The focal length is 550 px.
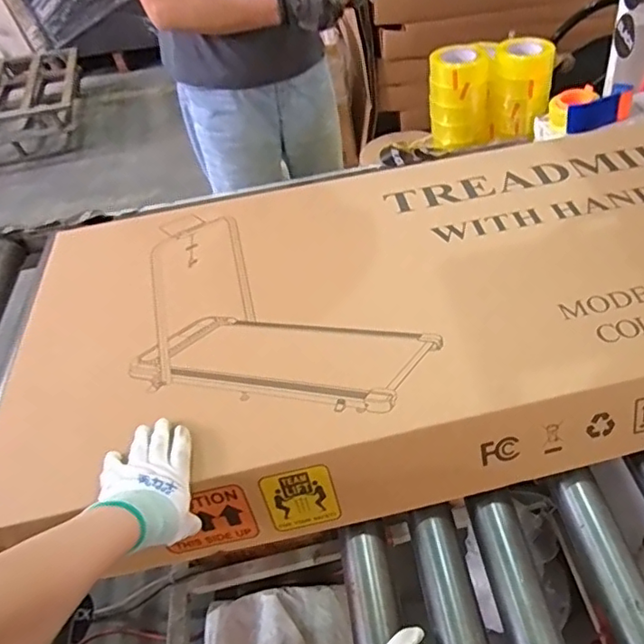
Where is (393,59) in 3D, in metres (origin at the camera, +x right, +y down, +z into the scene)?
(0.328, -1.086, 2.495)

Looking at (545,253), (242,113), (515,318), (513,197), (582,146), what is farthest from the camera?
(242,113)

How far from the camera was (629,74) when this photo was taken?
1.223 metres

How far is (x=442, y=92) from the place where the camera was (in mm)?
1269

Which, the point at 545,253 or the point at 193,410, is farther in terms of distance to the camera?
the point at 545,253

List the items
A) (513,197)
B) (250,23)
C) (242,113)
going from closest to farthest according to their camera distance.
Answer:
1. (513,197)
2. (250,23)
3. (242,113)

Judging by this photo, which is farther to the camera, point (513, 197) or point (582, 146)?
point (582, 146)

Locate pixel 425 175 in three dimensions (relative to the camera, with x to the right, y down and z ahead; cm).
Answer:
(18.7, -24.6, 98.3)

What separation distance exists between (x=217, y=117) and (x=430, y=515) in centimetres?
109.0

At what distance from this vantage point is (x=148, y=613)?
136.8 centimetres

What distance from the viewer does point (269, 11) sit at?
4.090 ft

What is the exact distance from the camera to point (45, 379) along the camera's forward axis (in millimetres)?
809

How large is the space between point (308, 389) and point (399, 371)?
111 millimetres

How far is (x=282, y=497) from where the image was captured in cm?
62.8

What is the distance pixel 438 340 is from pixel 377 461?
17.5 centimetres

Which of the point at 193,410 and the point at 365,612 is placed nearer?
the point at 365,612

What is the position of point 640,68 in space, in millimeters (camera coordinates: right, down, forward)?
(715, -561, 1212)

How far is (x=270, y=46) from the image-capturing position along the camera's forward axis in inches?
51.64

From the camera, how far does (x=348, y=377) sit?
674 mm

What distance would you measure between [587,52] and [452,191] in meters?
0.842

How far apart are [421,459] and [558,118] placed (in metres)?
0.947

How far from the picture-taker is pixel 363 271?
83.6cm

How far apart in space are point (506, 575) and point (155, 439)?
422 millimetres
